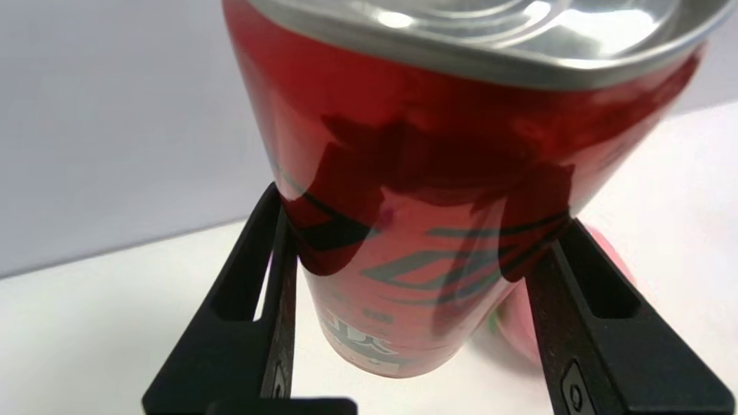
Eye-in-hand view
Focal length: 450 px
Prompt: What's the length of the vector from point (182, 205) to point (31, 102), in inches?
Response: Best guess: 5.7 inches.

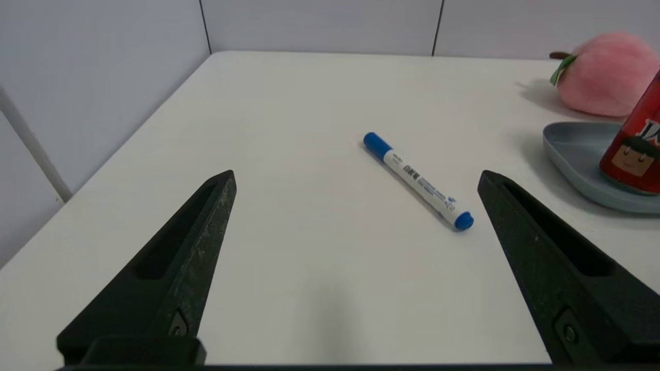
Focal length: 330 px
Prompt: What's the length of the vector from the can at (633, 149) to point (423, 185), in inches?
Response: Best guess: 7.4 inches.

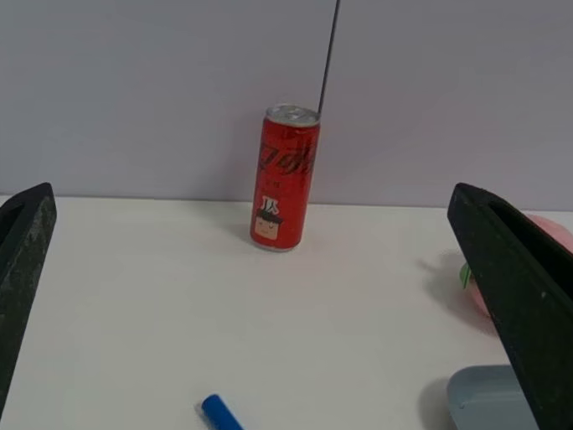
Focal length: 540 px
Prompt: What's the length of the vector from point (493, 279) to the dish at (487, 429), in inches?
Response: Best guess: 14.3 inches.

